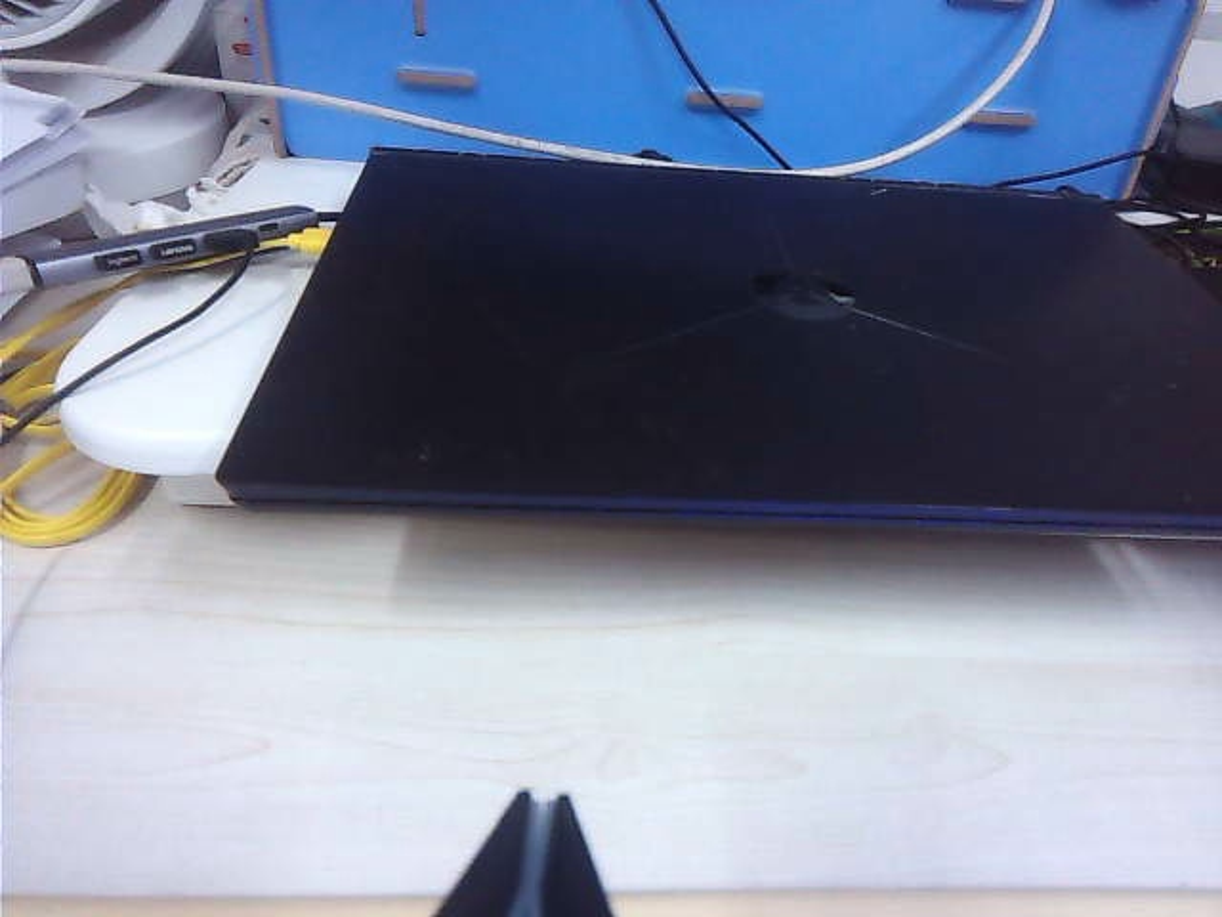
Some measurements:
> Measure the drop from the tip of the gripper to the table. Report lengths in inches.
5.8 inches
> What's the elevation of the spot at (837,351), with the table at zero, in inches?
3.3 inches
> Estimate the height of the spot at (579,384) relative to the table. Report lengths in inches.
3.3 inches
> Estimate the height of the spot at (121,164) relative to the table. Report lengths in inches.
1.3 inches
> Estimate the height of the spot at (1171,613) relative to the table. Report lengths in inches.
0.0 inches
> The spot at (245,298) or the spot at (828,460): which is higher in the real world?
the spot at (828,460)
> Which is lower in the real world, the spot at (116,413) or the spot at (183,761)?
the spot at (183,761)
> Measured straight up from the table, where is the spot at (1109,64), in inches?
5.3 inches
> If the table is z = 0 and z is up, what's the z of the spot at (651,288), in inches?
3.3 inches
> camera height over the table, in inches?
9.3 inches
